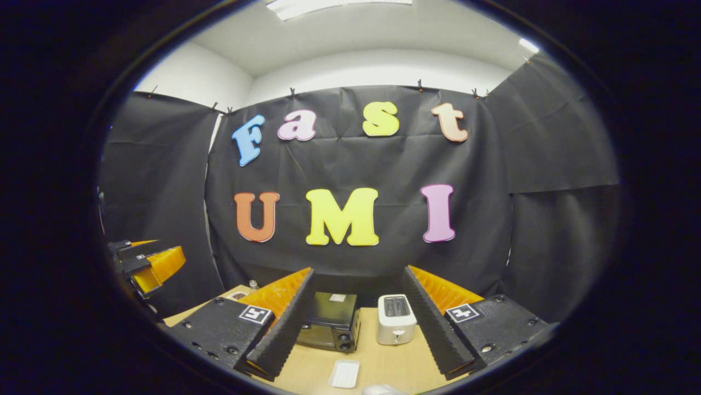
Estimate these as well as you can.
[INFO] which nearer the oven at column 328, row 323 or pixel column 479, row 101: The oven at column 328, row 323
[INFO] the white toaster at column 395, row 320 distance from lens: 416 mm
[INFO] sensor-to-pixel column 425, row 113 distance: 796 mm
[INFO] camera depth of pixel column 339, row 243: 816 mm
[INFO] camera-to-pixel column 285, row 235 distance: 843 mm
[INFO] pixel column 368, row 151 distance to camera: 825 mm
